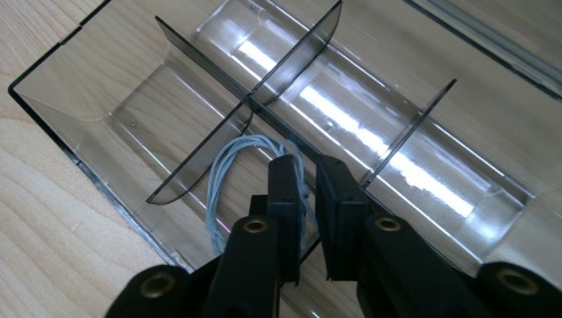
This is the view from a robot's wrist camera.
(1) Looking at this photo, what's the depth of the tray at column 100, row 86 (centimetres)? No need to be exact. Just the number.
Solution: 15
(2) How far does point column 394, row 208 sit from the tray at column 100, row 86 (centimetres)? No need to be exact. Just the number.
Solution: 16
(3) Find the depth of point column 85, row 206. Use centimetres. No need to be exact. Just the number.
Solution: 14
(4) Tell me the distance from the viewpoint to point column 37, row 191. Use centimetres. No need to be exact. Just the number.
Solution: 14
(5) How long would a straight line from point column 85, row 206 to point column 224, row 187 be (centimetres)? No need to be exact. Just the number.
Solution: 7
